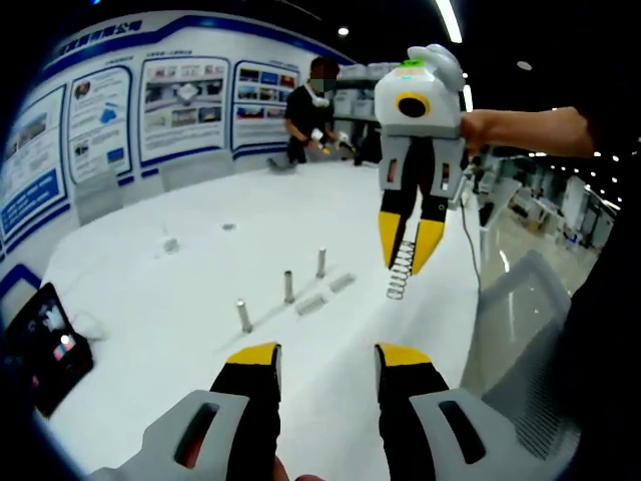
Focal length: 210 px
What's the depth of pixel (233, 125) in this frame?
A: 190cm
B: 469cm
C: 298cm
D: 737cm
A
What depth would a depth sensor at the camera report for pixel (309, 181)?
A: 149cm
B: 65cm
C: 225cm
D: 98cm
D
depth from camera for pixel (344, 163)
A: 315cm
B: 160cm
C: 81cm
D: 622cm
B
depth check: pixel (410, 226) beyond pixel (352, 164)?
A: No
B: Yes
A
